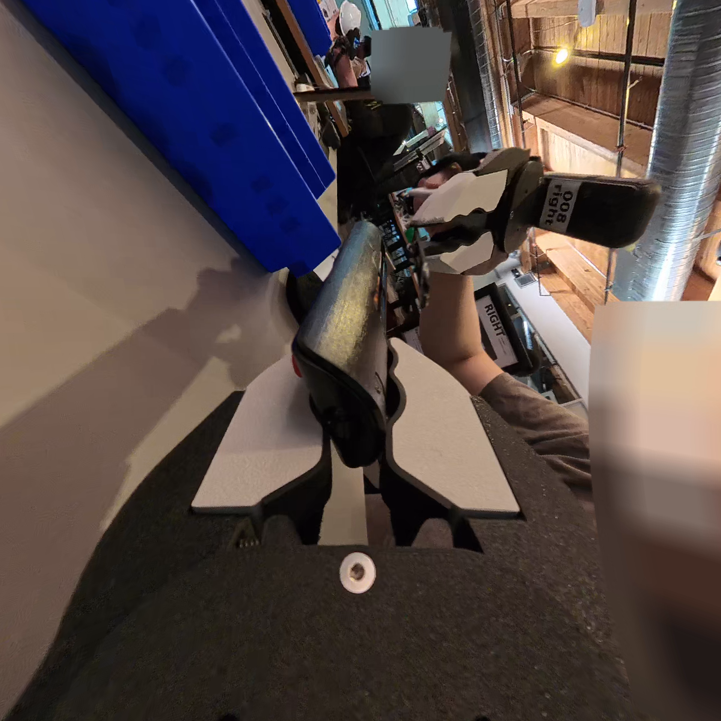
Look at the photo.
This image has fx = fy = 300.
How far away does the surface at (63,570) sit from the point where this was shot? 12.3 centimeters
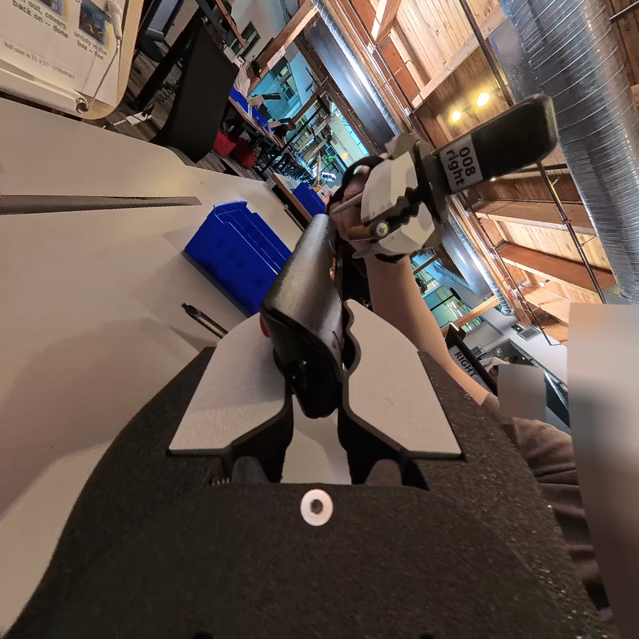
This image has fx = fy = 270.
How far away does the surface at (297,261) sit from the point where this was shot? 10.4 centimeters
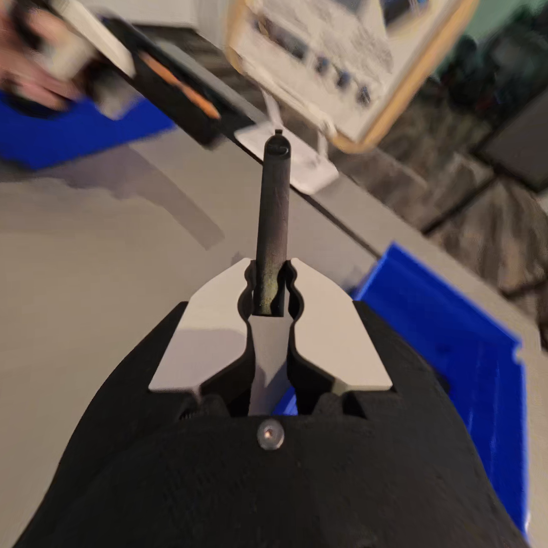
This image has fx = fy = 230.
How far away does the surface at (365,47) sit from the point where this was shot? 33.3 centimeters
